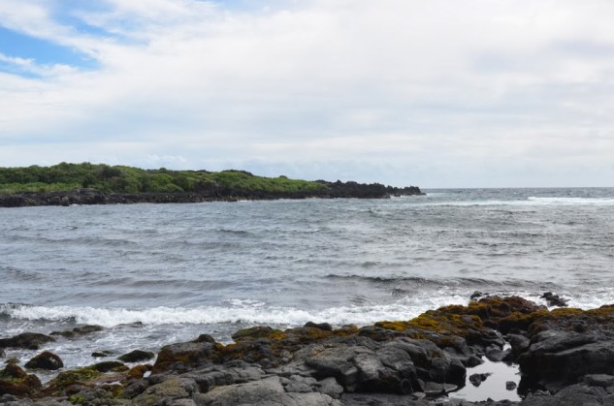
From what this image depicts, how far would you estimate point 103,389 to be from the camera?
10654 millimetres

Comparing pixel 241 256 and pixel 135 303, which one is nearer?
pixel 135 303

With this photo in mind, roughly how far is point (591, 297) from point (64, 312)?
1569 cm

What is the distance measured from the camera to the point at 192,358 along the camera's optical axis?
12118mm

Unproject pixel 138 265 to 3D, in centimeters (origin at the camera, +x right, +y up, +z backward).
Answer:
(-713, -270, -2662)

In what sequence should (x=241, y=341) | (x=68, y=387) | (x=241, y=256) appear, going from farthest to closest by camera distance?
(x=241, y=256), (x=241, y=341), (x=68, y=387)

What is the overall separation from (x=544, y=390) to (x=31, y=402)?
27.1 feet

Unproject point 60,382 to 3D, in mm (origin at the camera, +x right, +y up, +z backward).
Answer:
(-4435, -3242, -11255)

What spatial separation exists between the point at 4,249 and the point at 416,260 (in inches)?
847

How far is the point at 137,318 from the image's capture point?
1713 centimetres

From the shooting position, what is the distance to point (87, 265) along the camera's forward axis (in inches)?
1053

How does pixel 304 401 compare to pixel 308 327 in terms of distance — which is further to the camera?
pixel 308 327

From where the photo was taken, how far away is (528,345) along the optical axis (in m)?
12.5

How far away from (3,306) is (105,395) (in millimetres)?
9709

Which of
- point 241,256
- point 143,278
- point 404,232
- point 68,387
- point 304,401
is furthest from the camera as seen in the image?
point 404,232

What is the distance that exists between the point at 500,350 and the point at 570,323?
1.79 metres

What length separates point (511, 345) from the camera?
13.0 meters

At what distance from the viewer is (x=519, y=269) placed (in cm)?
2479

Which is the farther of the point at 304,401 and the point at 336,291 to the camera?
the point at 336,291

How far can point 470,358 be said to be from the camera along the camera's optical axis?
1219cm

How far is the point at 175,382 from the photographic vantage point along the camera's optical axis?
10164 millimetres

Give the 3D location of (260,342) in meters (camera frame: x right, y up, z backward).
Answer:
(-0.96, -2.90, -12.87)

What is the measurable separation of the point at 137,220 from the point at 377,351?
164 ft
